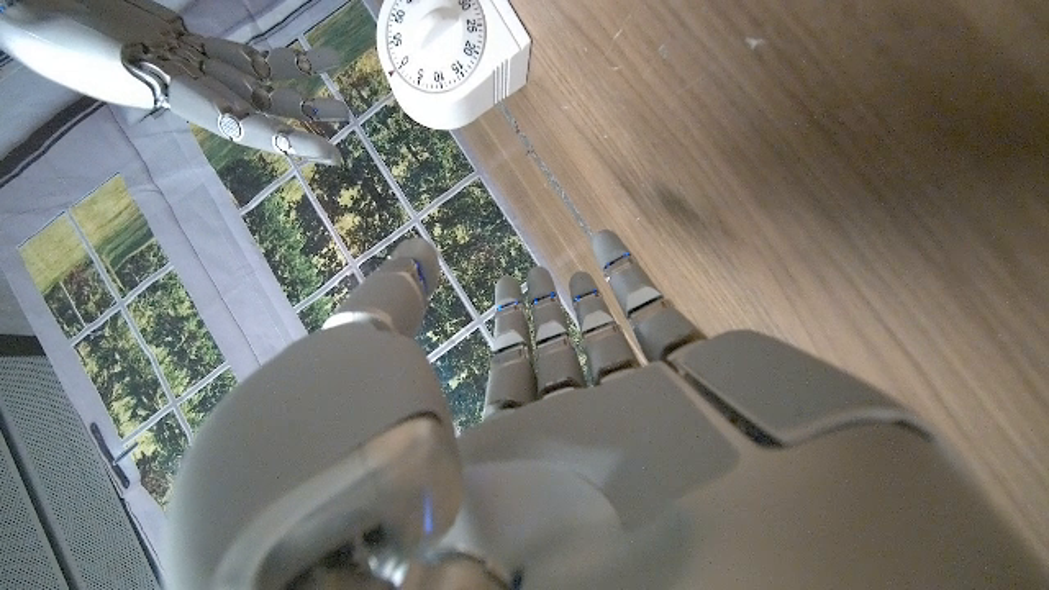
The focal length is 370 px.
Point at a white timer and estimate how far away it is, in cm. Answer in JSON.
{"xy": [453, 41], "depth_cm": 23.4}
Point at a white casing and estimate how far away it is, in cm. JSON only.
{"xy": [449, 108], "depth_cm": 24.8}
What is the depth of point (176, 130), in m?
0.676
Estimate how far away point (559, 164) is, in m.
0.309
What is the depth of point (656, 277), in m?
0.263
